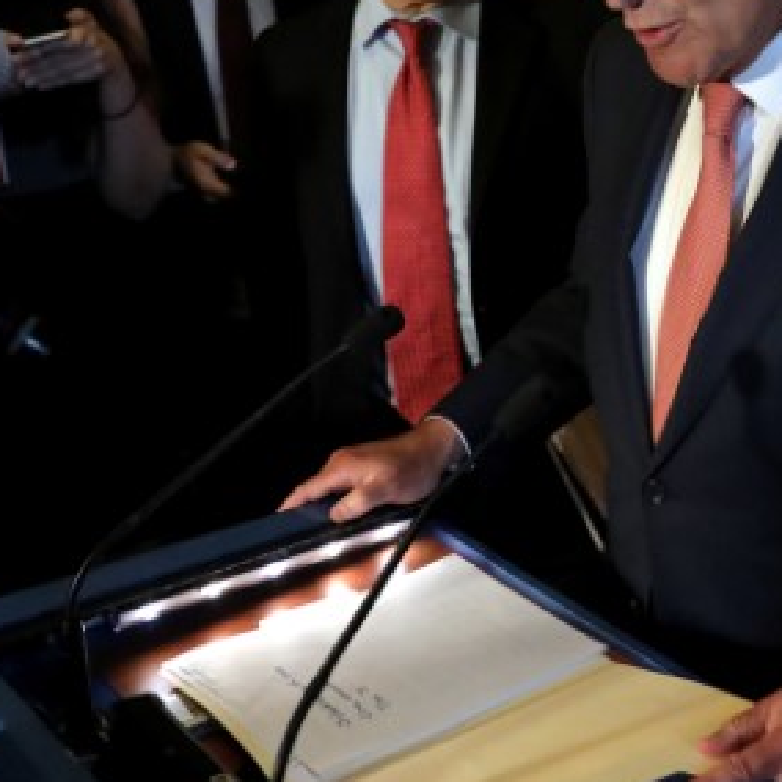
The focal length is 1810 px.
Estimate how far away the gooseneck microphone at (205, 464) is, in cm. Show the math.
Opposite edges: (383, 305), (74, 728)
Actual span parallel to the image plane ≈ 36.2 cm
Span in pixels = √((383 − 74)² + (728 − 305)²) = 524 px
Depth = focal length × actual span / span in pixels = 1810 × 36.2 / 524 = 125.0 cm
